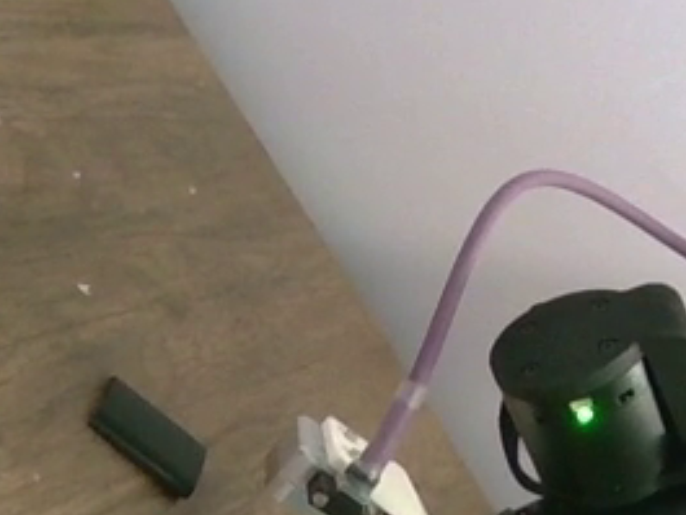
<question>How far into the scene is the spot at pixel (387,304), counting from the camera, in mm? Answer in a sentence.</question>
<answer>The spot at pixel (387,304) has a depth from the camera of 867 mm.</answer>
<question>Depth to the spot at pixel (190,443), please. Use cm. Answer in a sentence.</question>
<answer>Along the camera's viewing axis, the spot at pixel (190,443) is 51 cm out.</answer>
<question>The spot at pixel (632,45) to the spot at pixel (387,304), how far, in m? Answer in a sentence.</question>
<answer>The segment joining the spot at pixel (632,45) and the spot at pixel (387,304) has a length of 0.28 m.</answer>
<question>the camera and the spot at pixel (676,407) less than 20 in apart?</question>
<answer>Yes.</answer>
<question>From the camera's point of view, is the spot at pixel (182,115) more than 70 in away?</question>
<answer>No.</answer>
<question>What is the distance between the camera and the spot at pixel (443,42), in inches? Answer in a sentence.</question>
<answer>The camera is separated from the spot at pixel (443,42) by 33 in.</answer>
